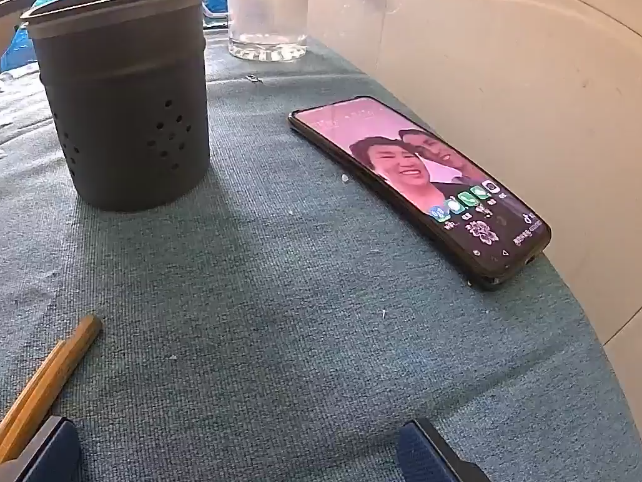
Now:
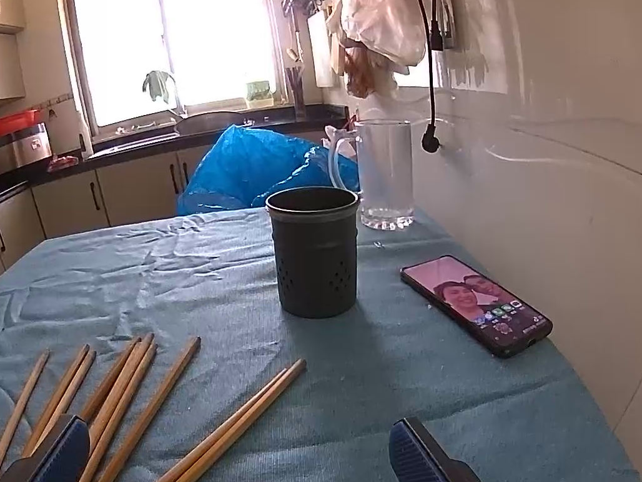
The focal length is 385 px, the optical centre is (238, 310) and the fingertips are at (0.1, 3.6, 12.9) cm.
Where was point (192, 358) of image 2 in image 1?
out of view
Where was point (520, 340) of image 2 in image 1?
[513, 258]
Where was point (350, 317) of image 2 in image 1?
[197, 202]
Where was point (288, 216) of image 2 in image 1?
[57, 23]
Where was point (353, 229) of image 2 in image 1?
[192, 40]
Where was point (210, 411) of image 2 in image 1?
out of view
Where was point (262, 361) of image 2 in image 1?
[27, 321]
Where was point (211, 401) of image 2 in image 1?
out of view
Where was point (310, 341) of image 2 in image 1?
[117, 263]
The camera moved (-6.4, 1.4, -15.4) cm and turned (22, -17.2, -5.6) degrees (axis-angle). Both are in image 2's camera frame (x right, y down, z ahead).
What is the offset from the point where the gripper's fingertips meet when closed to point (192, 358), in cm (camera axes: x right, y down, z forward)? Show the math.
In image 1: out of view, so can't triangulate
Depth by eye ~ 31.7 cm
Right of the camera = (x - centre x) * depth / focal length = (192 - 238) * 31.7 / 385 = -3.8 cm
Down from the camera = (y - centre y) * depth / focal length = (358 - 310) * 31.7 / 385 = 4.0 cm
From the fingertips = (right, down, depth) - fingertips = (-3.8, 4.0, 31.7) - (0.1, 3.6, 12.9) = (-3.9, 0.4, 18.8) cm
Between the fingers? no
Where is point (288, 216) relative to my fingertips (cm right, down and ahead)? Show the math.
In image 1: (57, 23)
Lens distortion: too large to triangulate
Depth by eye ~ 29.8 cm
Right of the camera ~ 4.0 cm
Down from the camera ~ -7.5 cm
From the fingertips = (right, down, depth) - fingertips = (4.0, -7.5, 29.8) - (0.1, 3.6, 12.9) = (3.9, -11.1, 16.9) cm
Between the fingers? no
